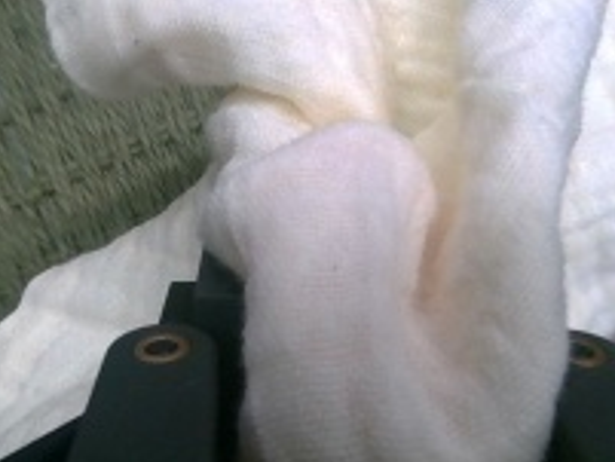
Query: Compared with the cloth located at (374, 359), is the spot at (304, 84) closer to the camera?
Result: No.
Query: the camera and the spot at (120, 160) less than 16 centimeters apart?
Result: No.
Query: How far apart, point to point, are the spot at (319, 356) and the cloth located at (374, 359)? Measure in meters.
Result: Around 0.006 meters.
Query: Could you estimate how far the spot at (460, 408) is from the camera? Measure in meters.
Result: Around 0.071 meters.
